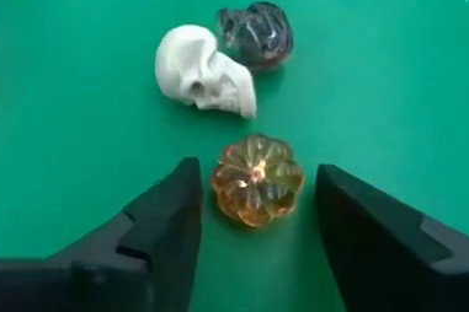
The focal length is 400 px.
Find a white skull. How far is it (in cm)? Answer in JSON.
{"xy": [200, 71], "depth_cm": 11.1}
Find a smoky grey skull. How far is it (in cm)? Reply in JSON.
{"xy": [255, 30], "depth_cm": 11.6}
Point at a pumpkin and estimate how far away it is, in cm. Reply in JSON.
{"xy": [257, 181], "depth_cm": 10.3}
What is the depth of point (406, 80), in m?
0.130
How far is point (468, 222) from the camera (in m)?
0.105
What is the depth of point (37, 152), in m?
0.116
